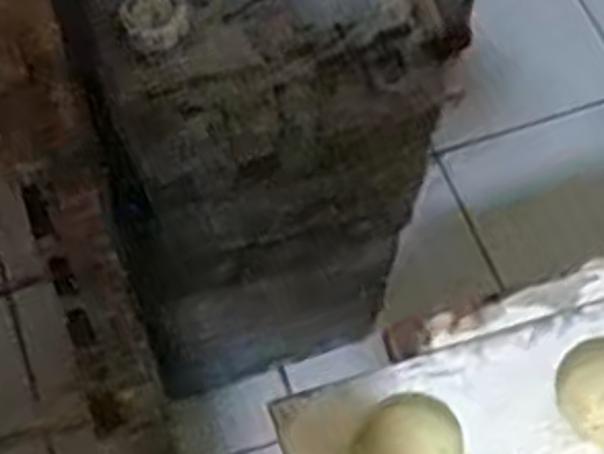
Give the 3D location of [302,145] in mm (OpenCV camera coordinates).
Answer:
(0, -70, 1001)

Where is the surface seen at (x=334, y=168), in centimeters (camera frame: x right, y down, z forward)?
(2.9, -5.3, 106.3)

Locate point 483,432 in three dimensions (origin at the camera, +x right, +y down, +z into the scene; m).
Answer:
(0.094, 0.107, 0.639)

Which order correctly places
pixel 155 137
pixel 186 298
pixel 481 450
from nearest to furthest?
1. pixel 481 450
2. pixel 155 137
3. pixel 186 298

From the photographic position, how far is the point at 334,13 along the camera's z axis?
100.7cm

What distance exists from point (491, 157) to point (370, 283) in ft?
1.523

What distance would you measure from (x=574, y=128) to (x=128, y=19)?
3.022 feet

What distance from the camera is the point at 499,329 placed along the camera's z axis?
0.670m

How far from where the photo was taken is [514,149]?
1.702 metres

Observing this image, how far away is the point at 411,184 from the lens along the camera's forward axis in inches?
46.01

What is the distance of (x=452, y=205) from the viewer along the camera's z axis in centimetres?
158.4

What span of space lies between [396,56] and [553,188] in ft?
2.389

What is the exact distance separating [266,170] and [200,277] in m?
0.173

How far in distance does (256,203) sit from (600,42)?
3.050 feet

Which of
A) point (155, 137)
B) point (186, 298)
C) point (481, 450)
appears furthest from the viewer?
point (186, 298)

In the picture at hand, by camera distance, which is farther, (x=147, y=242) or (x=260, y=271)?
(x=260, y=271)

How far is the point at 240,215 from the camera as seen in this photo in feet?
3.503

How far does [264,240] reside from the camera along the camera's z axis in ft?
3.729

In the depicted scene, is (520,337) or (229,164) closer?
(520,337)

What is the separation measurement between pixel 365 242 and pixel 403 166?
12.6 cm

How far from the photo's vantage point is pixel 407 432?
23.80 inches

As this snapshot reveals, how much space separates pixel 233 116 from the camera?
37.39 inches

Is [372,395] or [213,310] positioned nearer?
[372,395]
